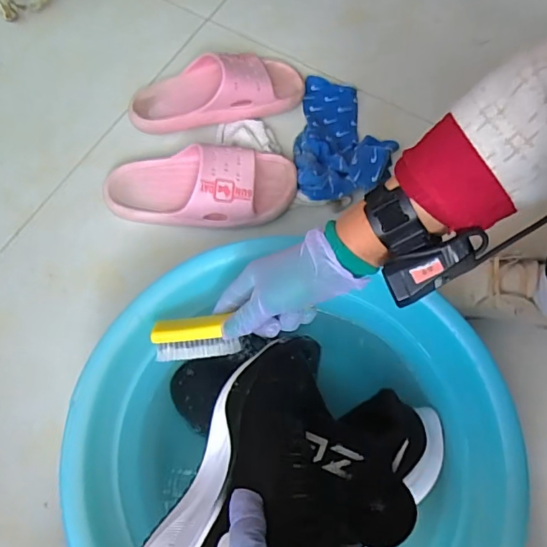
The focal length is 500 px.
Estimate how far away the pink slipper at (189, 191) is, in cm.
66.6
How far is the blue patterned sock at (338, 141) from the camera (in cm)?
72.3
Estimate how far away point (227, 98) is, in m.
0.71
